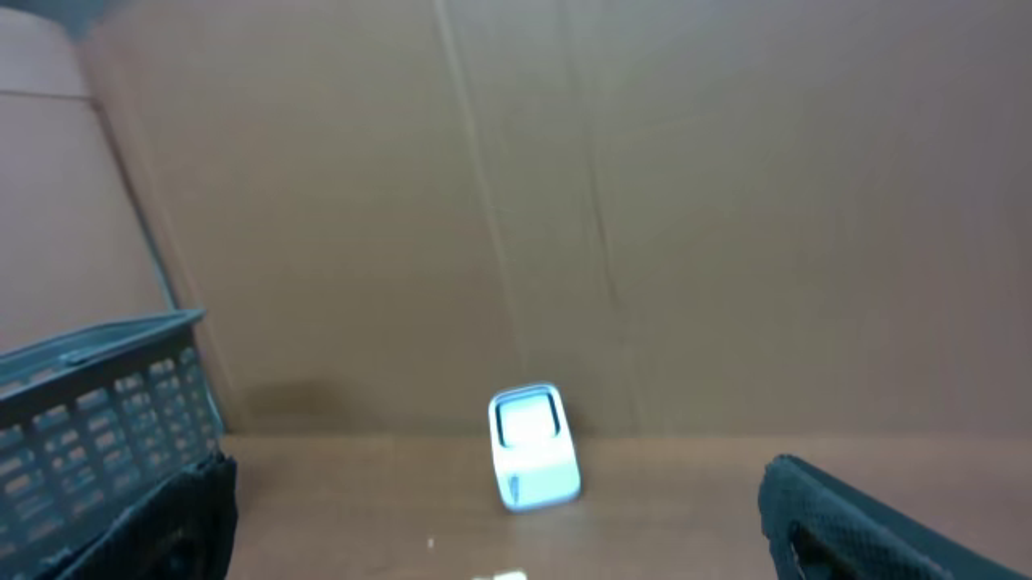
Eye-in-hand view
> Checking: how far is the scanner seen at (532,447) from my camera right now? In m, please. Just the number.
0.583
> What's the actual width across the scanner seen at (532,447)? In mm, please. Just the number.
90
